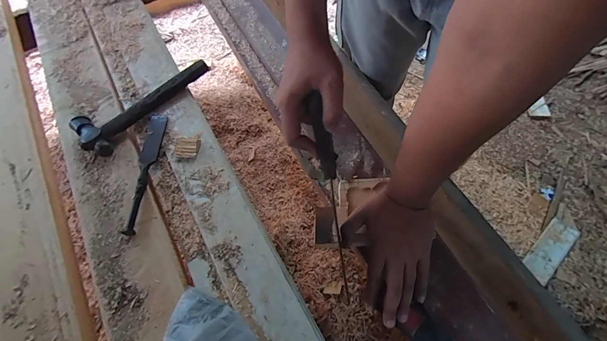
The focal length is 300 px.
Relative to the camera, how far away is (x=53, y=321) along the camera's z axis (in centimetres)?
45.7

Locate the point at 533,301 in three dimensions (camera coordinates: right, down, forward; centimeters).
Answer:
(37.6, 21.4, 49.5)

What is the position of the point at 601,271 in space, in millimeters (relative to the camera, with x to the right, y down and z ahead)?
(1041, 353, 1056)

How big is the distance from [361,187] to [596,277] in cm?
112.1

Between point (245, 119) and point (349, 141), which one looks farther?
point (245, 119)

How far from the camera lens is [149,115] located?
61.0cm

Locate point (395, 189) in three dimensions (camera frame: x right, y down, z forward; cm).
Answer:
(12.6, 2.7, 41.5)

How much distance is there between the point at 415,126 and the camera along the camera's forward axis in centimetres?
30.5

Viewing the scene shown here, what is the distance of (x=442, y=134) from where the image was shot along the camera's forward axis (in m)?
0.276

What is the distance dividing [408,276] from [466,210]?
8.79 inches

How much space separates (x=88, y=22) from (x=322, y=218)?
76.8 cm

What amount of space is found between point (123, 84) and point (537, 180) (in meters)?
1.455

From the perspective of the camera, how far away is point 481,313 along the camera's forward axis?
43.1cm

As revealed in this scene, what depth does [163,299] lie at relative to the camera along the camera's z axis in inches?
17.88

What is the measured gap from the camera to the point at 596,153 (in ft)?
4.180

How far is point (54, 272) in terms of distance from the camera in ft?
1.614

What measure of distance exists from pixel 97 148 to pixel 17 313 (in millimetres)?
280

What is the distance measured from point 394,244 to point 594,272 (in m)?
1.110

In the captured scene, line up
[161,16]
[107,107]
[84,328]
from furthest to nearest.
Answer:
[161,16] > [107,107] > [84,328]

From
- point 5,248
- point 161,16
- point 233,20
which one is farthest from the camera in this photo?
point 161,16

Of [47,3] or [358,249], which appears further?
[47,3]

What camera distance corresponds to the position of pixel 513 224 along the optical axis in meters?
1.107

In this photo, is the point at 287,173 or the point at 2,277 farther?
the point at 287,173
